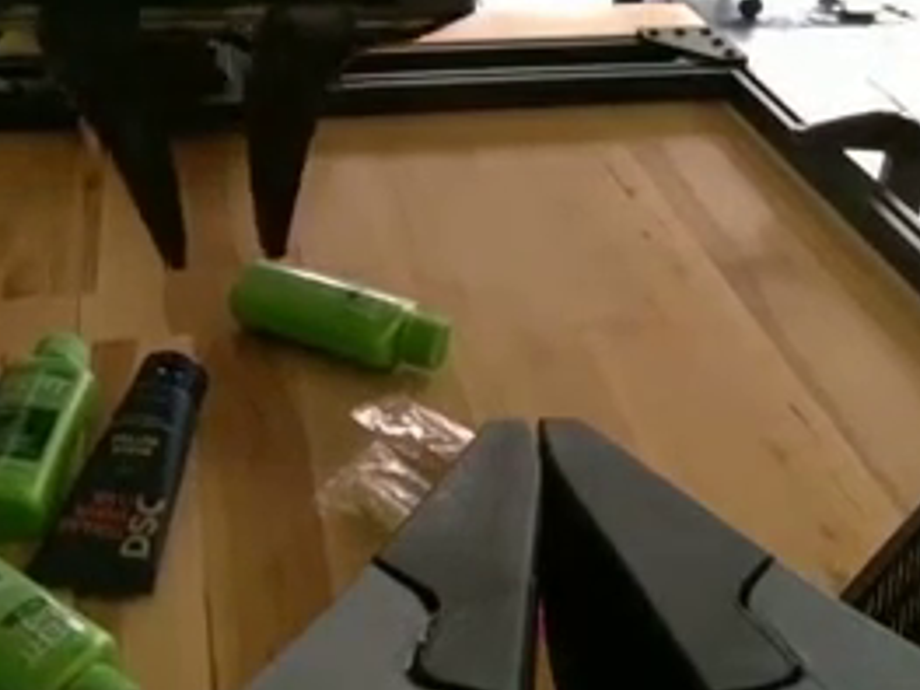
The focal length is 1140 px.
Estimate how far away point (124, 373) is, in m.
0.491
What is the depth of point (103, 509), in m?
0.404
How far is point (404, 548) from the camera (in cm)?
7.6
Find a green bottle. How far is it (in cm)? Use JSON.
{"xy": [341, 316], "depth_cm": 49.7}
